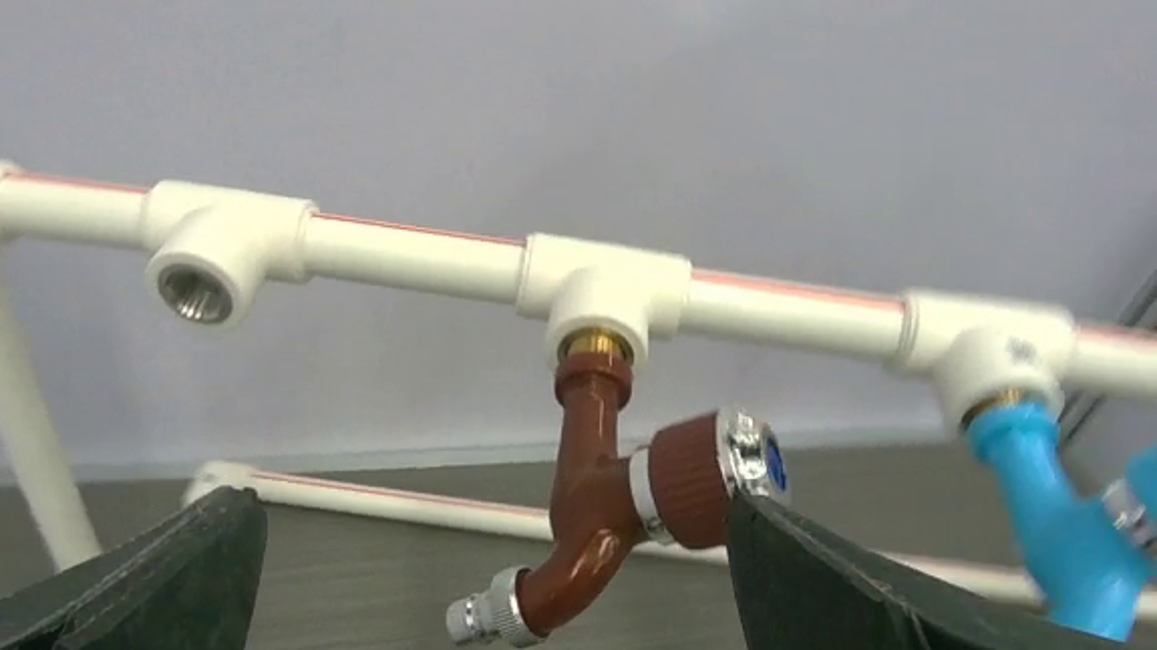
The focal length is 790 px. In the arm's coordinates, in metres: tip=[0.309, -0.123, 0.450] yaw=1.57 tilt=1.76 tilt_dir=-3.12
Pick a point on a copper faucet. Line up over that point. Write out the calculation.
Copper faucet: pixel (667, 494)
Going straight down, the gripper lands: below the picture
Error right in the picture: about 0.049 m
Error up in the picture: about 0.049 m
Picture right, in the arm's axes = (cos(yaw), sin(yaw)) = (cos(1.57), sin(1.57)) = (0.001, 1.000)
Picture up, in the arm's axes = (-sin(yaw), cos(yaw)) = (-1.000, 0.001)
Move = error right * picture right + error up * picture up = 0.049 * (0.001, 1.000) + 0.049 * (-1.000, 0.001) = (-0.049, 0.049) m
Goal = tip + move = (0.309, -0.123) + (-0.049, 0.049) = (0.260, -0.074) m
Length of the move = sqrt((-0.049)^2 + 0.049^2) = 0.069 m
Lined up already (within 0.02 m)? 0.069 >= 0.02, so no
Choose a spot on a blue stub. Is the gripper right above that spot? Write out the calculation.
Blue stub: pixel (1087, 566)
Going straight down, the gripper lands: below the picture
Error right in the picture: about 0.178 m
Error up in the picture: about 0.044 m
Picture right, in the arm's axes = (cos(yaw), sin(yaw)) = (cos(1.57), sin(1.57)) = (0.001, 1.000)
Picture up, in the arm's axes = (-sin(yaw), cos(yaw)) = (-1.000, 0.001)
Move = error right * picture right + error up * picture up = 0.178 * (0.001, 1.000) + 0.044 * (-1.000, 0.001) = (-0.044, 0.178) m
Goal = tip + move = (0.309, -0.123) + (-0.044, 0.178) = (0.265, 0.055) m
Length of the move = sqrt((-0.044)^2 + 0.178^2) = 0.183 m
Lined up (within 0.02 m)? 0.183 >= 0.02, so no
